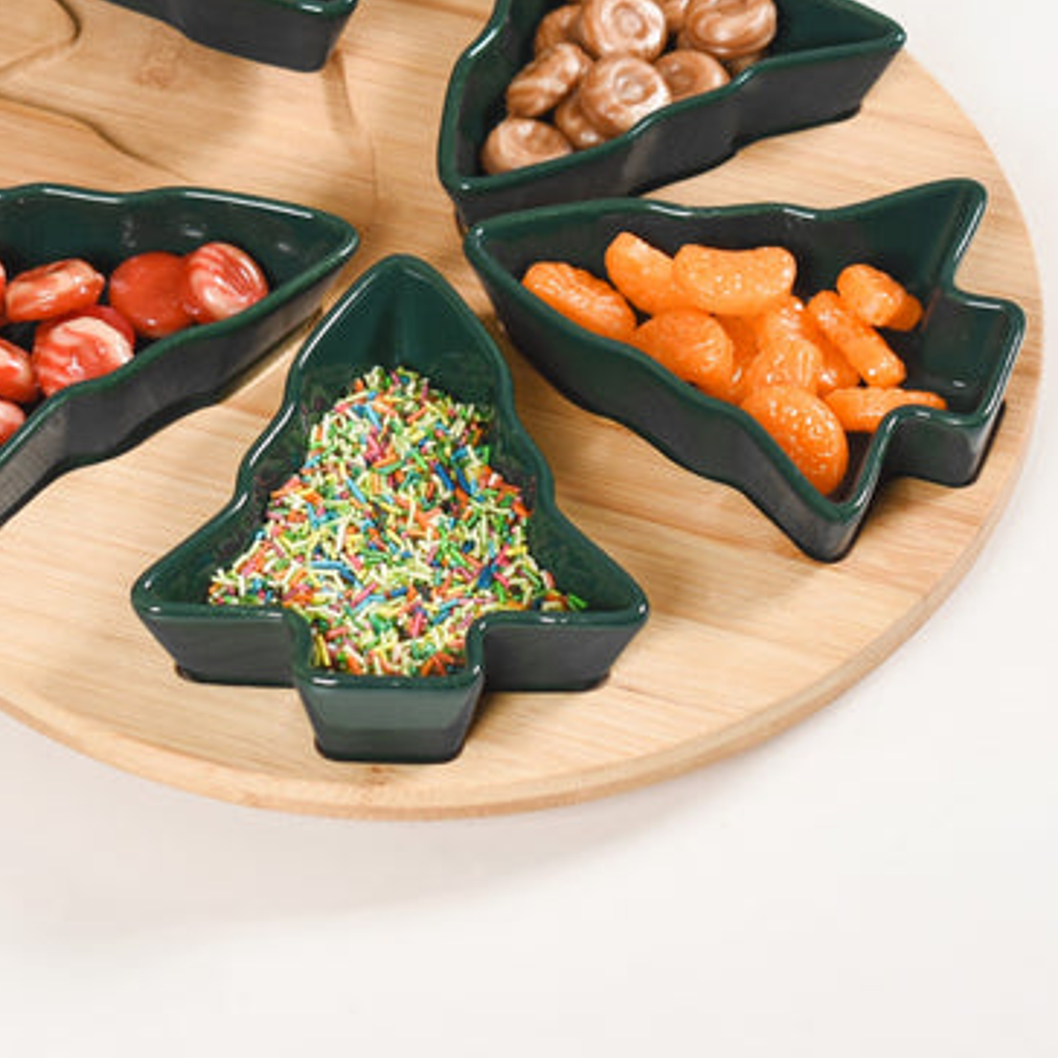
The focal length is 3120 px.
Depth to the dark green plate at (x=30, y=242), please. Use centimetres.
77.9cm.
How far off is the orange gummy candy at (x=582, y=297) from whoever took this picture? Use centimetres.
74.9cm.
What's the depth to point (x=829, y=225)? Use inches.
30.1in.
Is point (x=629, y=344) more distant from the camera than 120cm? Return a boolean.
False
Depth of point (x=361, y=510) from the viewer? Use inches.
28.5in.
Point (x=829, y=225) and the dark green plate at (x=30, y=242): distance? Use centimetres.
19.8cm.
